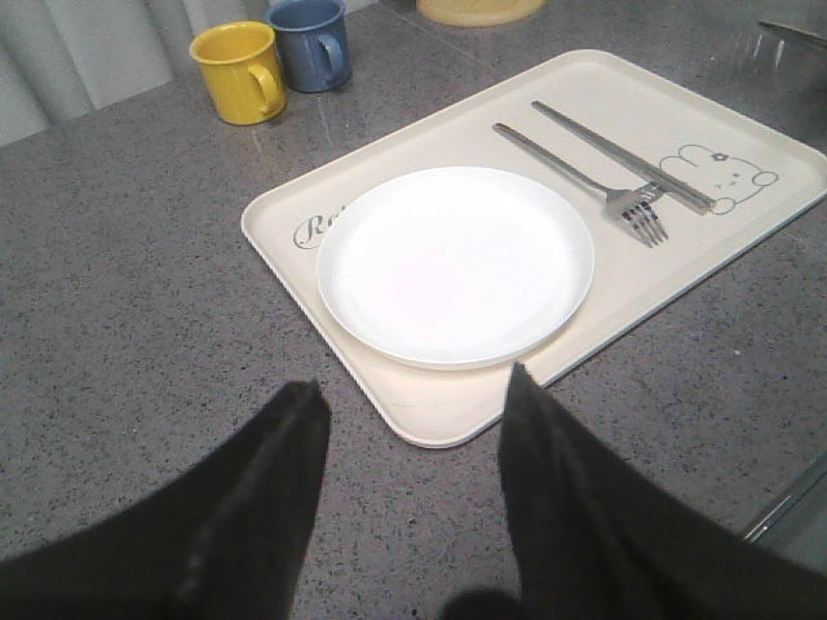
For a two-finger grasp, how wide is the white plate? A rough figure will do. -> Approximately 18cm.
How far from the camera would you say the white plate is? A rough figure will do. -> The white plate sits about 43cm away.
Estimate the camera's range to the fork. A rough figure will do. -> Approximately 45cm.
